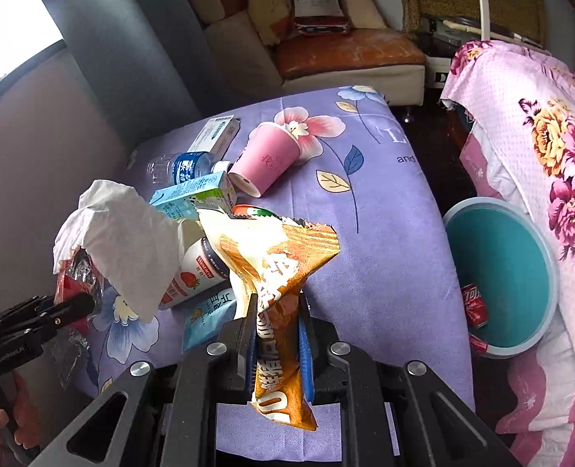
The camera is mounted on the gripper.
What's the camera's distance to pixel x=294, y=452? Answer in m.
Looks like 0.158 m.
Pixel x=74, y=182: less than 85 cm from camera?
Yep
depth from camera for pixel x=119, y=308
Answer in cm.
Roughly 29.1 cm.
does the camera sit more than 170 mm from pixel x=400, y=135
Yep
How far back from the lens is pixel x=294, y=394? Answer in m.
Maybe 0.100 m.
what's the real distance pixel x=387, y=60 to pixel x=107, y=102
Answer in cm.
The distance is about 98.8 cm.
